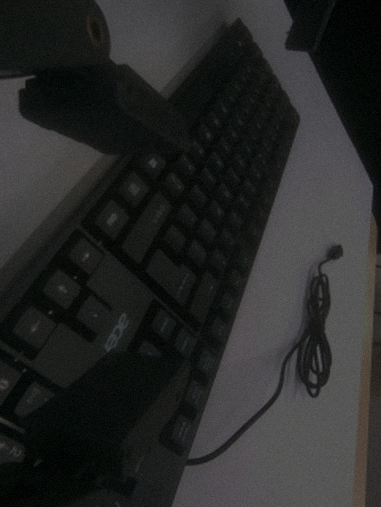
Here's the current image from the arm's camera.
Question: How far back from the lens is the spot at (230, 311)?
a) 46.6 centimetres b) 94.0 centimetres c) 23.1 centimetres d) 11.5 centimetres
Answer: c)

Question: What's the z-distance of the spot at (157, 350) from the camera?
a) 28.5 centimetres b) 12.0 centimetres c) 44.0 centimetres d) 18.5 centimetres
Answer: d)

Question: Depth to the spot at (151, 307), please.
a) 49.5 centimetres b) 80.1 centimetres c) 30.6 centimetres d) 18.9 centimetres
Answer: d)

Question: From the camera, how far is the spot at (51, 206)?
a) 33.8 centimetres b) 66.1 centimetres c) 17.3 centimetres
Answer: c)

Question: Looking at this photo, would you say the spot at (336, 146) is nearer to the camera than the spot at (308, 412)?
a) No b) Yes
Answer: a)

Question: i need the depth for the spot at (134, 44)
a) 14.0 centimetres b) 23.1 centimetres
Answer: b)

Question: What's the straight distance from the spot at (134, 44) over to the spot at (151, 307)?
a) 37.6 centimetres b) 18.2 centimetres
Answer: b)

